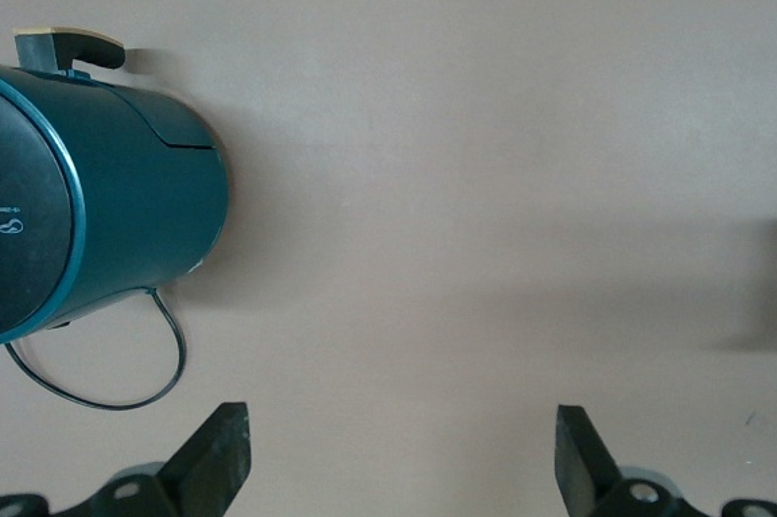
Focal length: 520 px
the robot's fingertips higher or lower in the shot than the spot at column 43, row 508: Higher.
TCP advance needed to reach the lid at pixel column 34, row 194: 209mm.
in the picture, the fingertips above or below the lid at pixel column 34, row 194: Below.
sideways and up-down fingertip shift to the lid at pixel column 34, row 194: Left 274mm, up 77mm.
